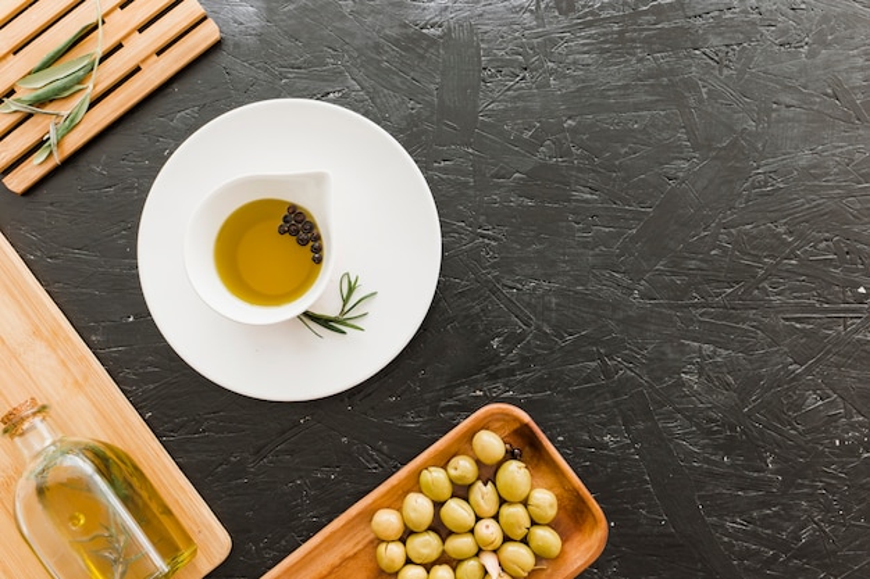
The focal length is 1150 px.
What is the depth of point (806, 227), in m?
0.843
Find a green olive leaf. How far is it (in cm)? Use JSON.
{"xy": [54, 72], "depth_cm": 80.3}
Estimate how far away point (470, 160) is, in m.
0.836
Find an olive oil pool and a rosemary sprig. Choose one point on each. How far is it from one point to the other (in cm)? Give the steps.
Olive oil pool: pixel (268, 252), depth ≈ 77.1 cm
Rosemary sprig: pixel (343, 311), depth ≈ 74.7 cm
Difference in the image plane ≈ 6.6 cm
Depth difference = 77.1 - 74.7 = 2.4 cm
Distance = √(difference in the image plane² + depth difference²) = √(6.6² + 2.4²) = 7.0 cm
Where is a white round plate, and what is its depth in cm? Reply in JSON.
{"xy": [360, 243], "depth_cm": 75.9}
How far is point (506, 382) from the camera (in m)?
0.835
